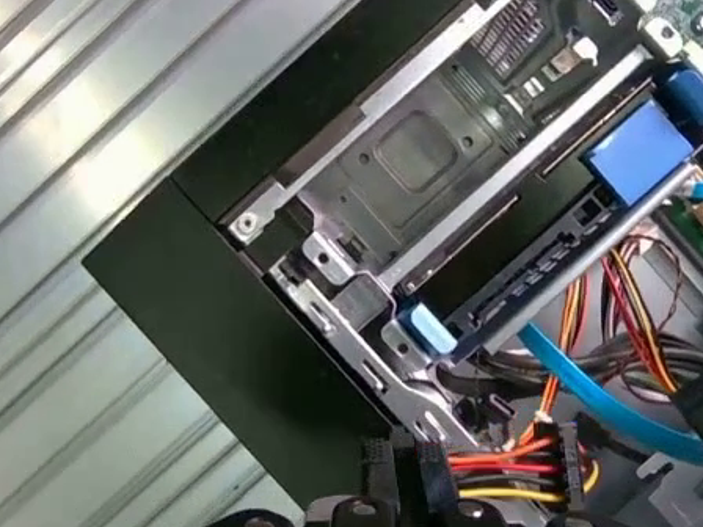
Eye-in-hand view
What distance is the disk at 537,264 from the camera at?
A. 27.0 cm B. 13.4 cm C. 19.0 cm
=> C.
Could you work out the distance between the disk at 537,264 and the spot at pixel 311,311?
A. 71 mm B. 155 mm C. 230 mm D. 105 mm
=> A.
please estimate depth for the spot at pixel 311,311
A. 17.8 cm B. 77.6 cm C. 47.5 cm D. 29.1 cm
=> A.
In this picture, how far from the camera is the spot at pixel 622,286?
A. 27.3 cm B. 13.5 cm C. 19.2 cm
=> A.
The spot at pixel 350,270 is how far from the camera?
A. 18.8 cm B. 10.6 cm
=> A.
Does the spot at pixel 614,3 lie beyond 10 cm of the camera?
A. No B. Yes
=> B.
